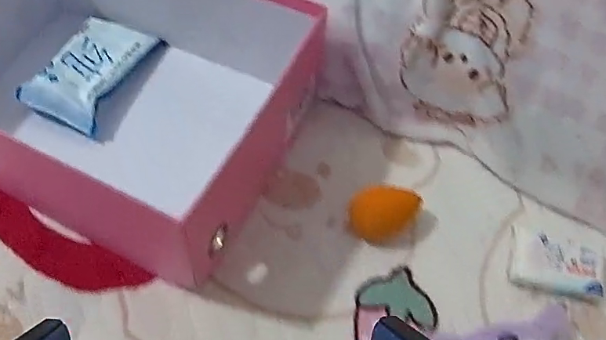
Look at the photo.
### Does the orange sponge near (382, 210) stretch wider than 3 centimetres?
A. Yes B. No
A

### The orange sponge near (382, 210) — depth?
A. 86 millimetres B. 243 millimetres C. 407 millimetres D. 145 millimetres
C

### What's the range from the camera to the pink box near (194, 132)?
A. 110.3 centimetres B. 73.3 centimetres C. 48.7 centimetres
C

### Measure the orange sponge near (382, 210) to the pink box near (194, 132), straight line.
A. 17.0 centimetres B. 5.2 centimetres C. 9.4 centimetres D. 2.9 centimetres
A

